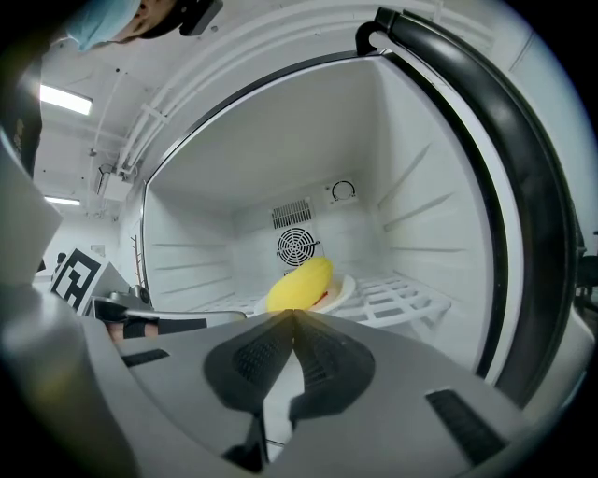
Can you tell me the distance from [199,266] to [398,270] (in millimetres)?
362

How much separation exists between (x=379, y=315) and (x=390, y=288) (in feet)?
0.244

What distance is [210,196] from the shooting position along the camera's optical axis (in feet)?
0.876

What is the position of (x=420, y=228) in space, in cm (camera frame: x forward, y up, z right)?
(11.8, 1.1, 12.9)

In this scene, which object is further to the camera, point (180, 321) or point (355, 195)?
point (355, 195)

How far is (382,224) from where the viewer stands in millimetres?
230

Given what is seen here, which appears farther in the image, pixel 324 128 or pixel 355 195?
pixel 355 195

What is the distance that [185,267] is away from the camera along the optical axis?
0.722 feet

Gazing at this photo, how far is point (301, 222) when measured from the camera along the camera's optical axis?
0.297m

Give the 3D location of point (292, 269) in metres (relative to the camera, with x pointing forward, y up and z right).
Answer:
(0.294, -0.064, -0.007)

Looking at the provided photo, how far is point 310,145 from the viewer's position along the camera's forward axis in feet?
0.622

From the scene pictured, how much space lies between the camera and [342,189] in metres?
0.274

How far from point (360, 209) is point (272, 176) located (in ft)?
0.602

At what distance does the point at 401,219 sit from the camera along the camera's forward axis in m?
0.159

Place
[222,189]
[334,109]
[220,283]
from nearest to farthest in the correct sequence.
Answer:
[334,109]
[222,189]
[220,283]

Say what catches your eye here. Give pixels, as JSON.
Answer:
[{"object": "small white plate", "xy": [343, 289]}]

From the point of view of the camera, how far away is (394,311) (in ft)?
0.340

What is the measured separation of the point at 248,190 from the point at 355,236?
241 millimetres
